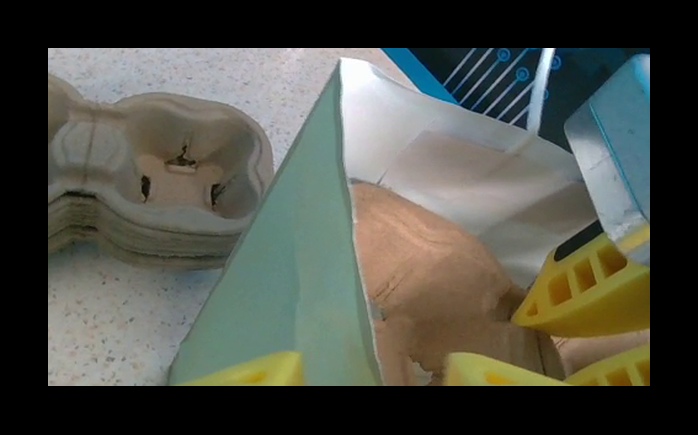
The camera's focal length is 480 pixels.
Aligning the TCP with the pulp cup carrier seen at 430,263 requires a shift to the right.
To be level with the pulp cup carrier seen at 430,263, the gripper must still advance 8.7 centimeters.
